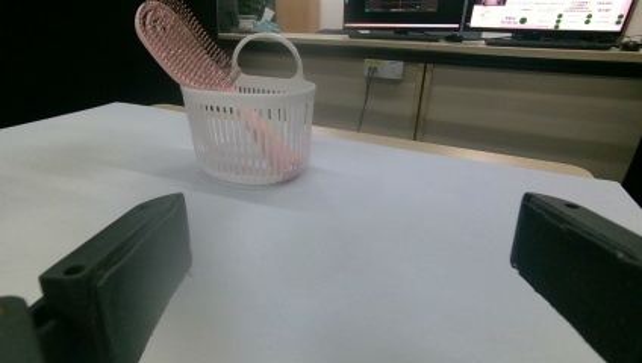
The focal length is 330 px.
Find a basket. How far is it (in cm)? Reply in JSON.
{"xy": [250, 124], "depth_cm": 30.4}
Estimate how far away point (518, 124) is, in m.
1.352
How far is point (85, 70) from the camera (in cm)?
95.8
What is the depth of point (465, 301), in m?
0.204
